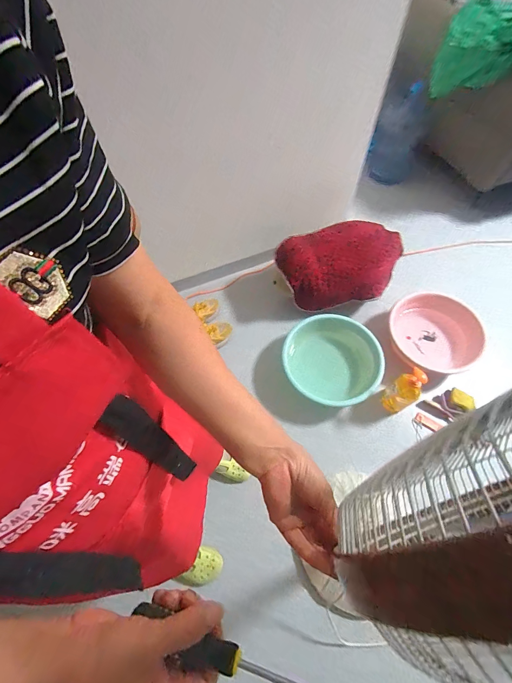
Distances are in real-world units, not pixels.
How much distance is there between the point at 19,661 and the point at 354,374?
1.210m

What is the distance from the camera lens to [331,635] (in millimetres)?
899

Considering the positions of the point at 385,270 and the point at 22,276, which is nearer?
the point at 22,276

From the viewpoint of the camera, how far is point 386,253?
49.23 inches

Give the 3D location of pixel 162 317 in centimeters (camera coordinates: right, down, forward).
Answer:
(-9.4, -2.4, 30.0)

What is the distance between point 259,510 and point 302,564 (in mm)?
214

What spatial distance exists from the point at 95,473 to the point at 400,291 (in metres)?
1.721

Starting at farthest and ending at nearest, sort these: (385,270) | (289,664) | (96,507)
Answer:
1. (385,270)
2. (289,664)
3. (96,507)

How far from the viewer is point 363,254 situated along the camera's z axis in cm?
126.0

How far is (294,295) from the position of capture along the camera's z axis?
4.478 ft

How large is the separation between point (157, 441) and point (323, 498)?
187 mm

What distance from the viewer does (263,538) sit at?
3.477 feet

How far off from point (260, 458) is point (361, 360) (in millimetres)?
1086

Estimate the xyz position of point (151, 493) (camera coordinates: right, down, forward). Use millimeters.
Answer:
(-126, 183, 363)

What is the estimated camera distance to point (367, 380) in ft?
4.108

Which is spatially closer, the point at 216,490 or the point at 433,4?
the point at 216,490

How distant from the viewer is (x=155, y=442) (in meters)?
0.333

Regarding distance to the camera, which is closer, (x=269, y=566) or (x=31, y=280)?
(x=31, y=280)

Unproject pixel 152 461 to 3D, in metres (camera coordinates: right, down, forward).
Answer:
(-0.117, 0.137, 0.343)

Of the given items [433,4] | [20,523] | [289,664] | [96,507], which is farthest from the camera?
[433,4]

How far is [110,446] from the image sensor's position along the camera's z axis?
27.4 cm

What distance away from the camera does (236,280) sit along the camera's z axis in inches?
59.90

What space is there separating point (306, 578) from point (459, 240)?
5.838 feet
